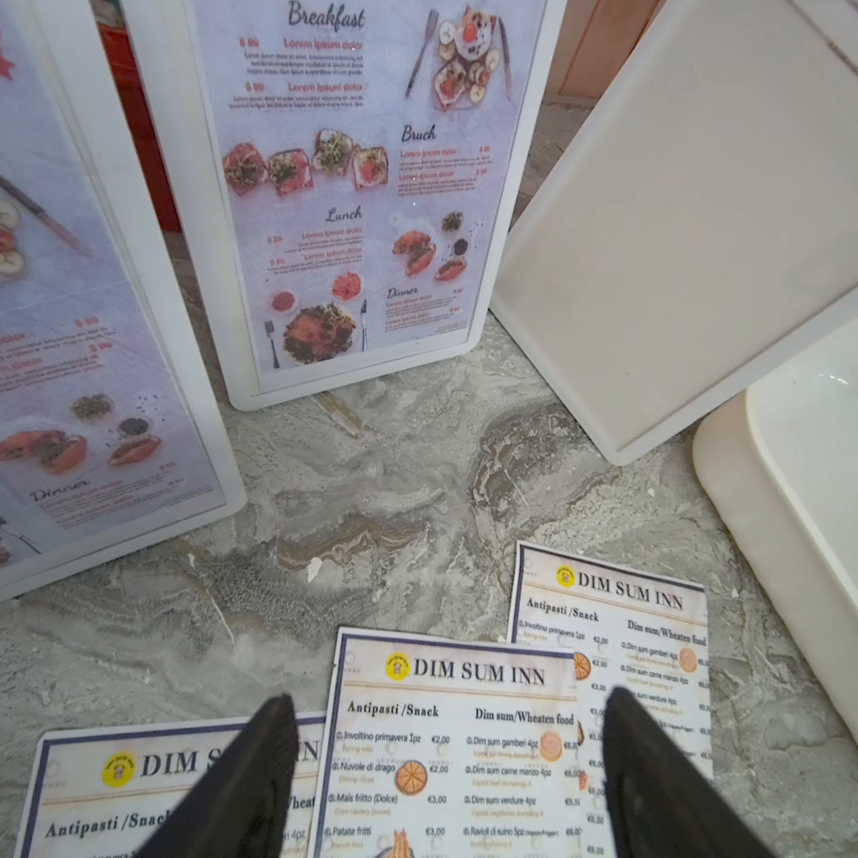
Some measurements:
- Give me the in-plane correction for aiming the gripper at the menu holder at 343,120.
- Left by 4.2 centimeters, up by 10.7 centimeters
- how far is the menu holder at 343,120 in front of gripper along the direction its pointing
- ~16.4 centimeters
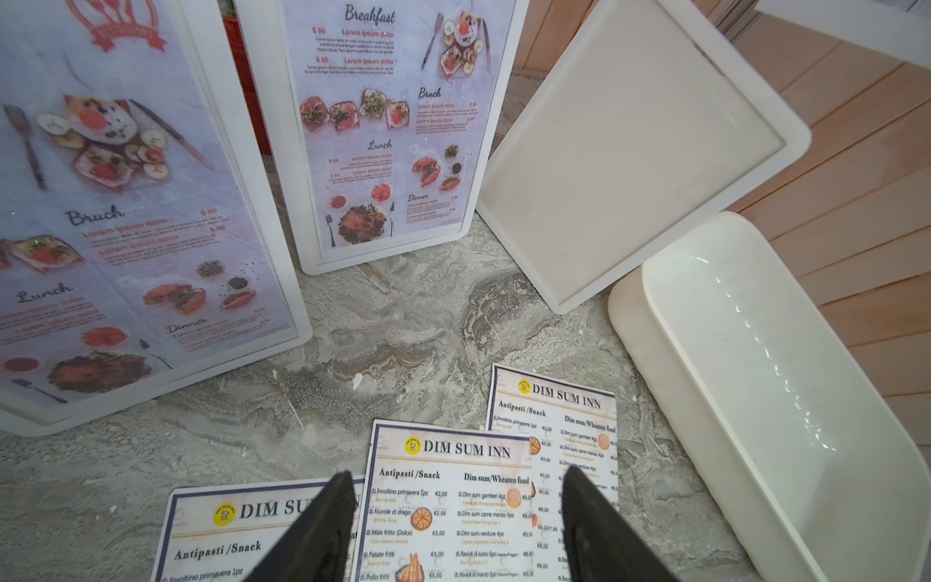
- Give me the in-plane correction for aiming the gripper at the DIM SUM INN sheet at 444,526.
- Left by 1.0 centimeters, down by 17.1 centimeters
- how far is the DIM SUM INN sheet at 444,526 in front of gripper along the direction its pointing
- ~8.7 centimeters
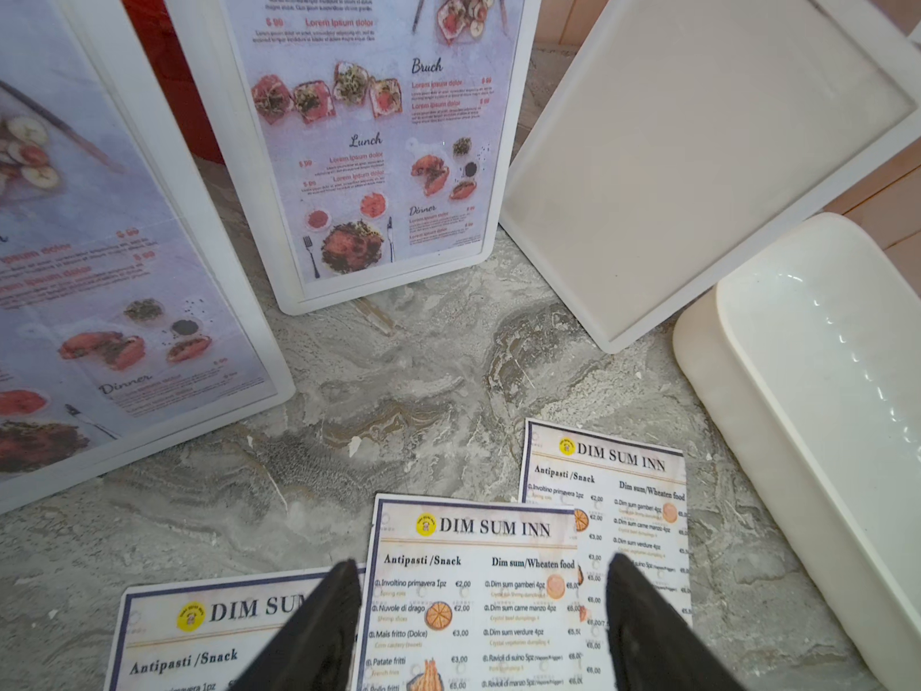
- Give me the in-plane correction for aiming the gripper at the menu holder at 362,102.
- Left by 5.9 centimeters, up by 10.5 centimeters
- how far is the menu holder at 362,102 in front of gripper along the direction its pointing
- ~16.1 centimeters
